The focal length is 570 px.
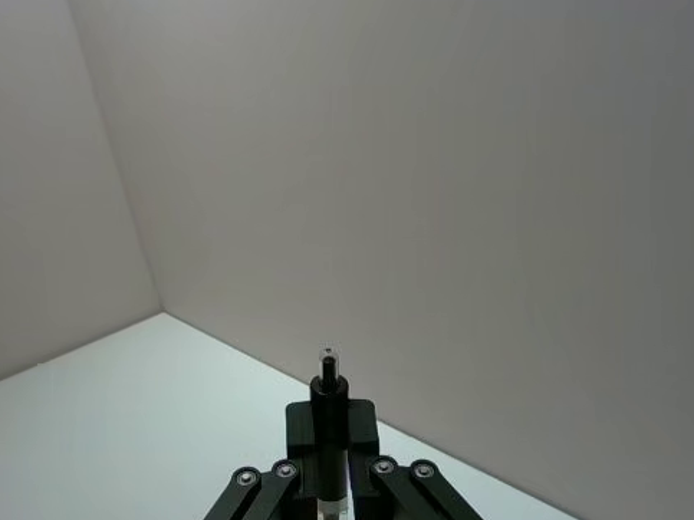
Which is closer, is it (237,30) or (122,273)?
(237,30)

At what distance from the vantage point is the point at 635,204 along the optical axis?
0.32 meters

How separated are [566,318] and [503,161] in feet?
0.36

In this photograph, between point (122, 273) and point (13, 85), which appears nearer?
point (13, 85)

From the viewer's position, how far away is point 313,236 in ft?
1.85

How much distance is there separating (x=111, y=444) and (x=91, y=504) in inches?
3.63

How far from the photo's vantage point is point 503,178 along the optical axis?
376mm

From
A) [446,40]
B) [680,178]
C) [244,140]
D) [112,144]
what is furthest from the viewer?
[112,144]

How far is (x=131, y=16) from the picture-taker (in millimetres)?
682

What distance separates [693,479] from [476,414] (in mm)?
162

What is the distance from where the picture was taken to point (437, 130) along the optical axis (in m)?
0.40

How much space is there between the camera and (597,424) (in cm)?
39.1

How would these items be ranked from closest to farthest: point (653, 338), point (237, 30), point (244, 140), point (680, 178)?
1. point (680, 178)
2. point (653, 338)
3. point (237, 30)
4. point (244, 140)

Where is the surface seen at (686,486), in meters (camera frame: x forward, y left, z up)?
(0.357, -0.207, -0.138)

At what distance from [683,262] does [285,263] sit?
1.304 ft

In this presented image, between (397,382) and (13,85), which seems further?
(13,85)

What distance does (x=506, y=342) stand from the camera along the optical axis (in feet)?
1.40

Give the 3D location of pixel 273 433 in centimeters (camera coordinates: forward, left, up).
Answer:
(60.1, 7.8, -18.4)

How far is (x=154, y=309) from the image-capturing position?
95.4cm

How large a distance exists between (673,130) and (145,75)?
62.3 cm

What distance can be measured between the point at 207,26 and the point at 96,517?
0.50m

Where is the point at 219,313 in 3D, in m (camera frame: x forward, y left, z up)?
(0.803, 0.183, -0.077)

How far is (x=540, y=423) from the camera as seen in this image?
1.404ft
